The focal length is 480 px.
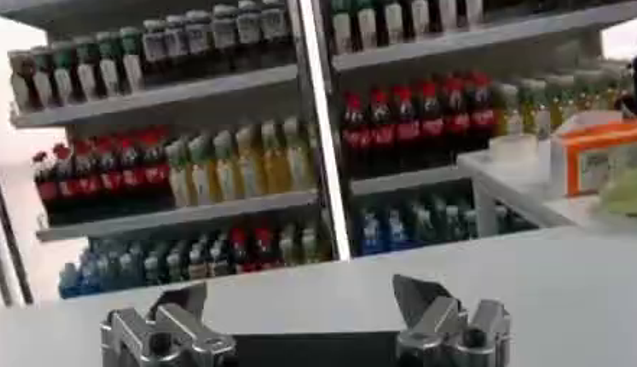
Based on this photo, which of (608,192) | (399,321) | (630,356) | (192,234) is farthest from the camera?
(192,234)

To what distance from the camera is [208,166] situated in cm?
140.9

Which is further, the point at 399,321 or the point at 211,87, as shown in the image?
the point at 211,87

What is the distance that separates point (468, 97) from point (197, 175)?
816mm

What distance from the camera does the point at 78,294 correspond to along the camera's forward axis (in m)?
1.467

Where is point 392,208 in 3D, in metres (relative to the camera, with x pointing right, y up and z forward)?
(0.233, -0.081, 1.552)

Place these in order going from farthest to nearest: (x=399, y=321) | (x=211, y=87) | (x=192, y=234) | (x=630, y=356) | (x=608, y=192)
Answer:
(x=192, y=234) > (x=211, y=87) > (x=608, y=192) > (x=399, y=321) > (x=630, y=356)

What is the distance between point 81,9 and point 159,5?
0.250 metres

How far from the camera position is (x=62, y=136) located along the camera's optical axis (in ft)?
6.512

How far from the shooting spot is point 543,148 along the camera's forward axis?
111.6 centimetres

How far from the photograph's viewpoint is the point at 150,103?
1.362m

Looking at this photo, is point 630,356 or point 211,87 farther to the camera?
point 211,87

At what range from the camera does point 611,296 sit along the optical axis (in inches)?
18.57

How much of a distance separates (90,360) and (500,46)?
155.7 centimetres

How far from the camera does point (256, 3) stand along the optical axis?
1.379 meters

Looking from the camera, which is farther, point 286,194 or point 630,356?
point 286,194

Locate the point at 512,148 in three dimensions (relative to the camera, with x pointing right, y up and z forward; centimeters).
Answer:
(43.3, 7.9, 110.0)

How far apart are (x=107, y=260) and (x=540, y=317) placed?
132.9 cm

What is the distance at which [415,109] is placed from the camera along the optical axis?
139.3 centimetres

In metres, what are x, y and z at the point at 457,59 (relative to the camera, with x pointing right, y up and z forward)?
(0.454, 0.406, 1.610)

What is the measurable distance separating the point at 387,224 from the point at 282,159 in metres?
0.383

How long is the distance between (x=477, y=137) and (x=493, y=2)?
377 mm

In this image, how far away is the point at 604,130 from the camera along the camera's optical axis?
79.1 cm
